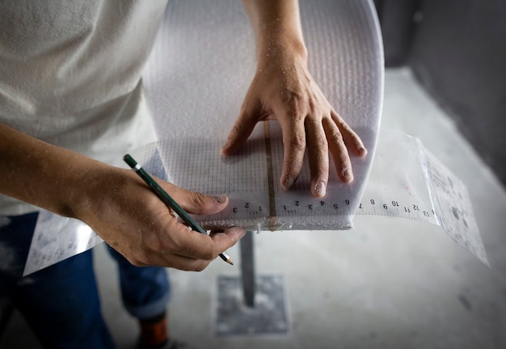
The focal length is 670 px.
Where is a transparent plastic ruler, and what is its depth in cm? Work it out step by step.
Position in the image: (297, 206)
Endpoints: (41, 216), (465, 187)
Size in pixels = sqrt((465 - 41)^2 + (216 - 187)^2) = 425 px
Real size: about 49.2 cm
Distance = focal length * real size / size in pixels = 670 * 49.2 / 425 = 77.6 cm
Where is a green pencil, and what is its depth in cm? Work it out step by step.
Position in the image: (169, 200)
Endpoints: (124, 156), (232, 264)
Size in pixels = sqrt((232 - 124)^2 + (264 - 156)^2) = 153 px
Real size: about 15.8 cm
Distance = focal length * real size / size in pixels = 670 * 15.8 / 153 = 69.2 cm
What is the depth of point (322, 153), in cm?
75.6
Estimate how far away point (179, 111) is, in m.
0.87
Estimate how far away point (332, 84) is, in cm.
87.7
